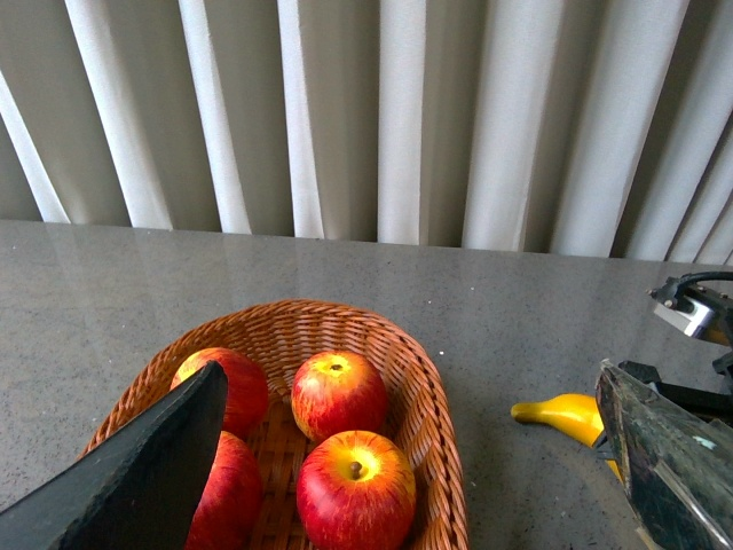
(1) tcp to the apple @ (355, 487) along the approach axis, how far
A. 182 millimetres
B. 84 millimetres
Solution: B.
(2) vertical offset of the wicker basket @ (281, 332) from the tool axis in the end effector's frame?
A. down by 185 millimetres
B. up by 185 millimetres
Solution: A.
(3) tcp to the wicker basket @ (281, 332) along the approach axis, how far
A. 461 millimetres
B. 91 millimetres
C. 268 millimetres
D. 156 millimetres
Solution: C.
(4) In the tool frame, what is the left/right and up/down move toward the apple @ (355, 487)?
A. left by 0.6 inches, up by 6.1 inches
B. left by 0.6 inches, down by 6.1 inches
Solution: B.
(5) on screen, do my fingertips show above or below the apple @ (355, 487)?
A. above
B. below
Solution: A.
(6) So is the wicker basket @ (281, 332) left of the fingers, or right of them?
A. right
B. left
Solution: B.
